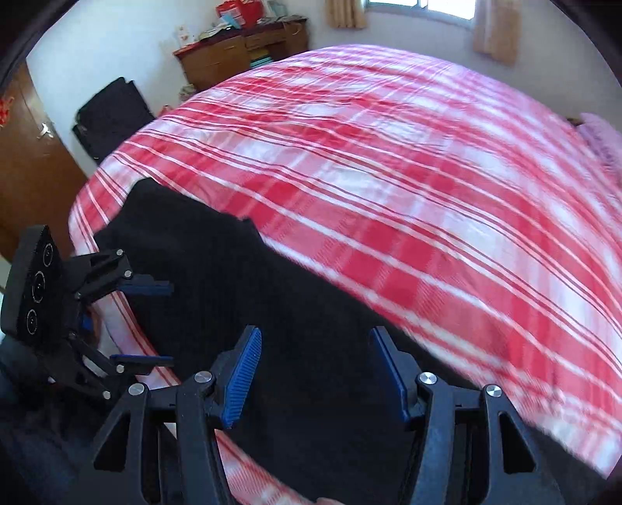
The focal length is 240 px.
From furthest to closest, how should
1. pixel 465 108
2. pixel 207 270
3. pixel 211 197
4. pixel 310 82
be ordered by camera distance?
pixel 310 82 > pixel 465 108 > pixel 211 197 > pixel 207 270

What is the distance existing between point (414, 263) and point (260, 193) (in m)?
0.19

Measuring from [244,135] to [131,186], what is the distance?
0.754ft

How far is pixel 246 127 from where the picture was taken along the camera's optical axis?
0.37 m

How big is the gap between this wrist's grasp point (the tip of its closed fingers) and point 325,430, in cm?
8.0

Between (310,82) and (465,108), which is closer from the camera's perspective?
(465,108)

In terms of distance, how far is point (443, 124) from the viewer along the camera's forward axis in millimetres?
336

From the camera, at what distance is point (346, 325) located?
17.7cm

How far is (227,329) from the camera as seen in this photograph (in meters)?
0.19

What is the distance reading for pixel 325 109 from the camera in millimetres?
378

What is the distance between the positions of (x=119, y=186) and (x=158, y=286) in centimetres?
33.6

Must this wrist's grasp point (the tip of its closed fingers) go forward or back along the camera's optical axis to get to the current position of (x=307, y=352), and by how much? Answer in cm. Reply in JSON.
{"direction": "forward", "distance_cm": 4.1}

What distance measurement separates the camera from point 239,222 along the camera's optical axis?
23.3 centimetres

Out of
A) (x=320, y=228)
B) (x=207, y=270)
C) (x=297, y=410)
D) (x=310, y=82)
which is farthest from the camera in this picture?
(x=310, y=82)

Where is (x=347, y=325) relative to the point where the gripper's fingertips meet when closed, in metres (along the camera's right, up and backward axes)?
(0.025, -0.008, -0.048)

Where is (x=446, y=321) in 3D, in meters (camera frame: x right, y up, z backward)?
(0.112, -0.045, -0.174)

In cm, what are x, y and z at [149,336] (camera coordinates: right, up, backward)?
(-17.8, -7.5, -20.6)

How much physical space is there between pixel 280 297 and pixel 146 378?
182 millimetres

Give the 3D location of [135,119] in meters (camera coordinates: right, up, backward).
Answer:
(-1.359, 1.137, -1.170)

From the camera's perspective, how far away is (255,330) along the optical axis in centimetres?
11.3

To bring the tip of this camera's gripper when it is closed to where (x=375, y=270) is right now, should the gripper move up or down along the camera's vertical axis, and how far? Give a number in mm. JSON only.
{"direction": "up", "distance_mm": 34}

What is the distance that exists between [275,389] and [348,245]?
0.473 feet

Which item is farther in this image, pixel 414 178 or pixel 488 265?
pixel 414 178

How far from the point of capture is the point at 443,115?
35.7cm

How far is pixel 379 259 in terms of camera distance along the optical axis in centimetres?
21.4

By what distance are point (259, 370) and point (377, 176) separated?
0.820 ft
